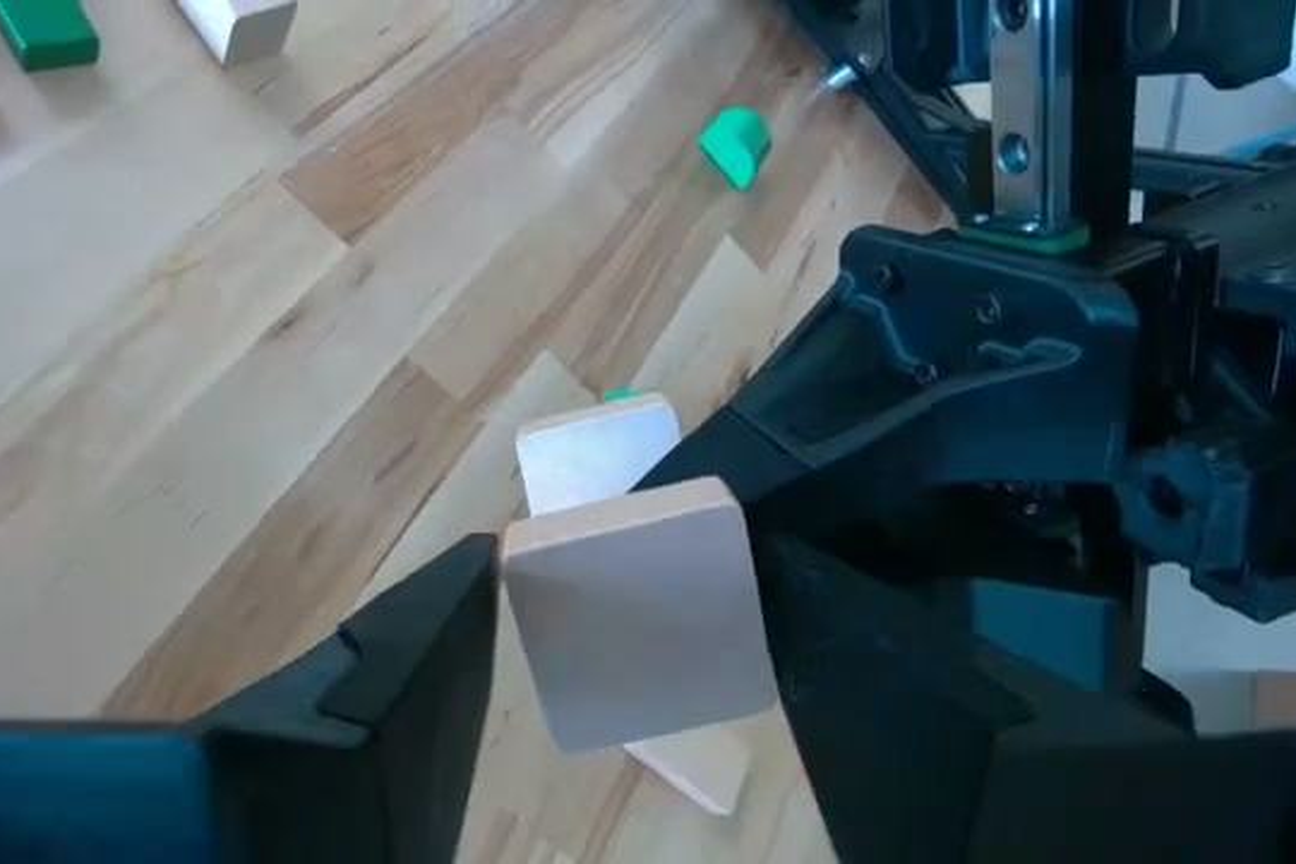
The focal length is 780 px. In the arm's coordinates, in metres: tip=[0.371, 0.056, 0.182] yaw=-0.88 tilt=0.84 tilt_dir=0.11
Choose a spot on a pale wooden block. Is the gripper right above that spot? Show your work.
Pale wooden block: at (637, 610)
Where the gripper would land: (643, 574)
Gap right in the image ≈ -0.007 m
Gap up in the image ≈ -0.006 m
Image right, in the arm's axes = (cos(yaw), sin(yaw)) = (cos(-0.88), sin(-0.88)) = (0.637, -0.771)
Image up, in the arm's axes = (-sin(yaw), cos(yaw)) = (0.771, 0.637)
Move = gap right × image right + gap up × image up = -0.007 × (0.637, -0.771) + (-0.006) × (0.771, 0.637) = (-0.009, 0.002) m
New position = tip + move = (0.371, 0.056) + (-0.009, 0.002) = (0.362, 0.058) m
Length of the move = √((-0.009)² + 0.002²) = 0.009 m
Lined up (within 0.02 m)? 0.009 < 0.02, so yes
